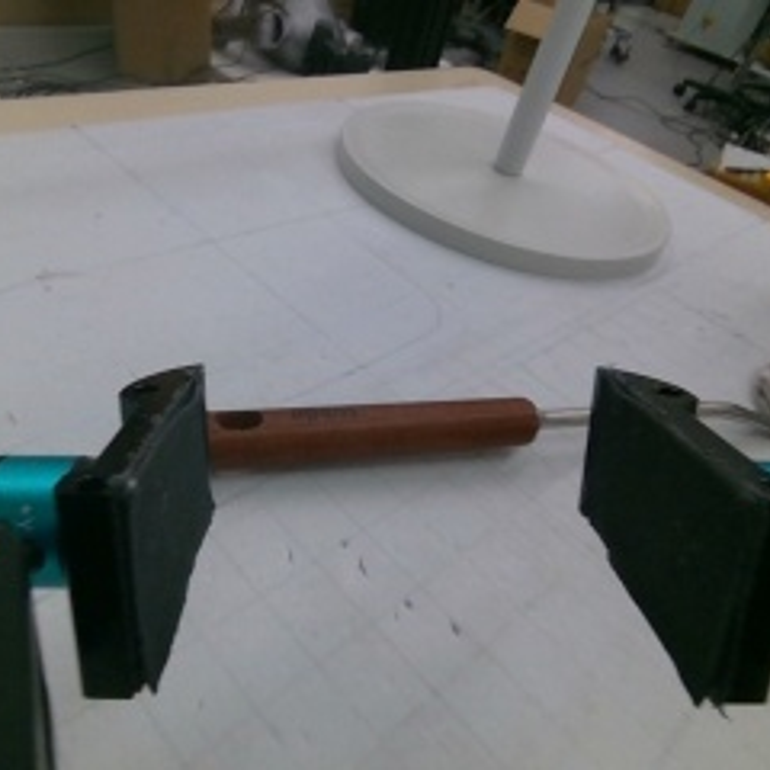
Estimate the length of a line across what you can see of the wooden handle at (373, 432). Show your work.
Physical size: about 1.6 cm
Endpoints: (372, 406), (374, 458)
Size in pixels = sqrt((374 - 372)^2 + (458 - 406)^2) = 52 px
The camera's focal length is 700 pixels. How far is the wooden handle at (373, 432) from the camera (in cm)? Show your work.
Depth = focal length * physical size / size in pixels = 700 * 1.6 / 52 = 21.5 cm
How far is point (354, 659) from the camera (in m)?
0.178
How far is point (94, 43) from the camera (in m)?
2.323
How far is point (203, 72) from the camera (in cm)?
220.1
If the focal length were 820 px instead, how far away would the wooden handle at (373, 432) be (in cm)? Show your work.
Depth = focal length * physical size / size in pixels = 820 * 1.6 / 52 = 25.2 cm
